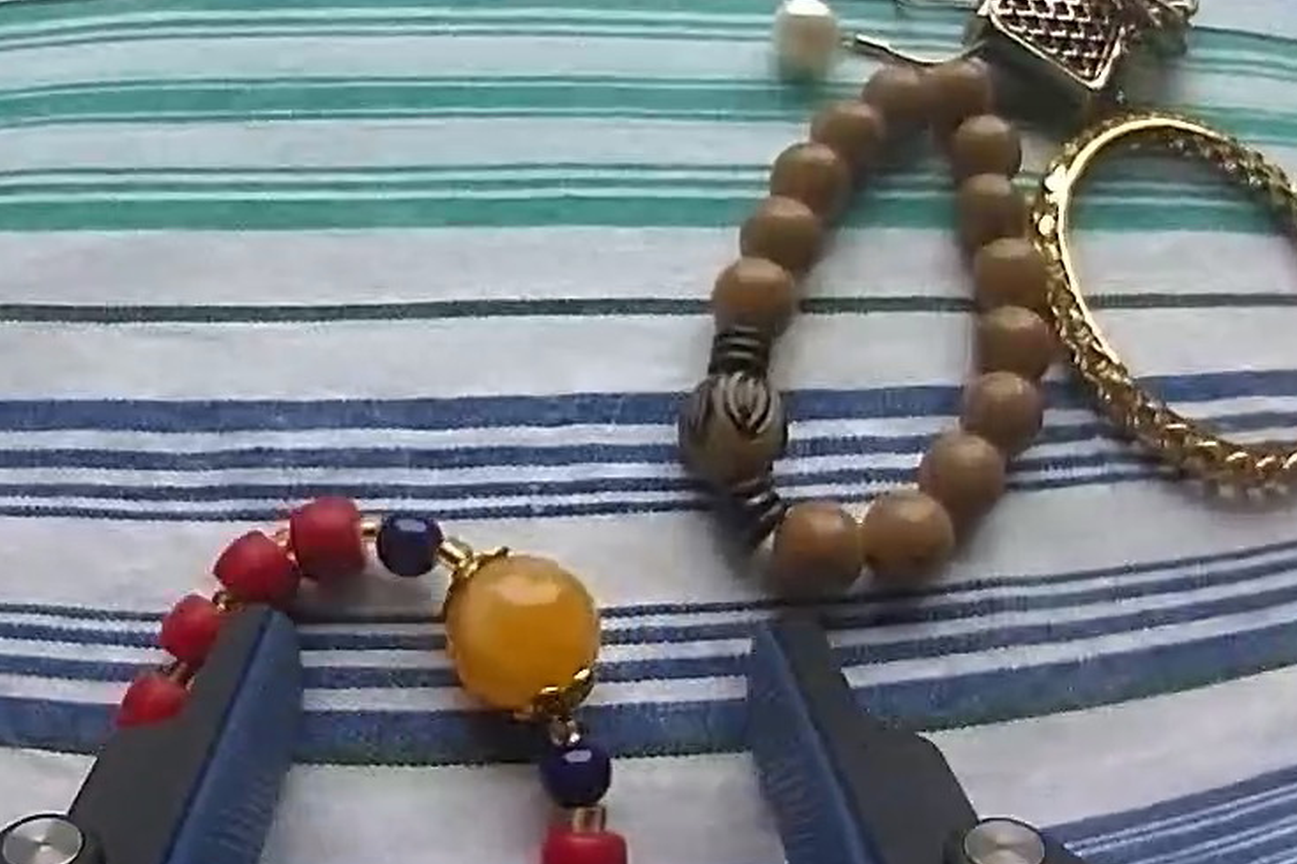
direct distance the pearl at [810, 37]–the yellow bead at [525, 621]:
10.1cm
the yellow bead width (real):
1.7cm
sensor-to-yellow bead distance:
11.3cm
